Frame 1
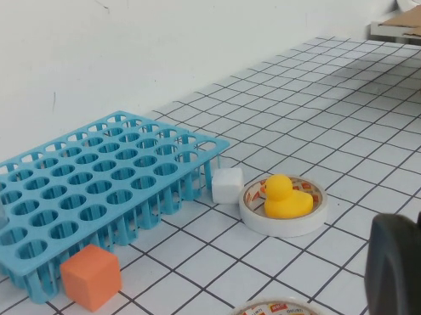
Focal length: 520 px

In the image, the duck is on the right.
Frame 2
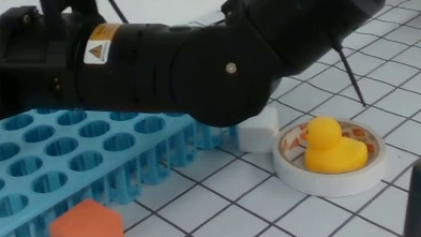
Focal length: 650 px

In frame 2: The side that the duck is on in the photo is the right.
